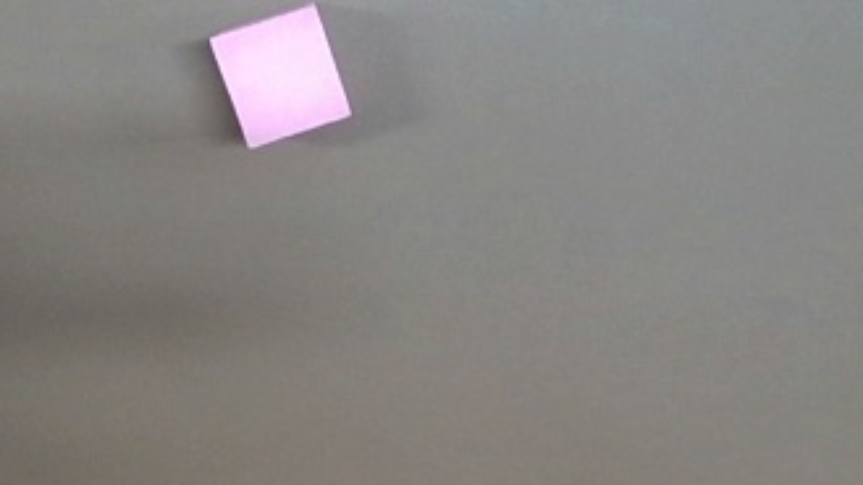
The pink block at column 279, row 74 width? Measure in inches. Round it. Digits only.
2
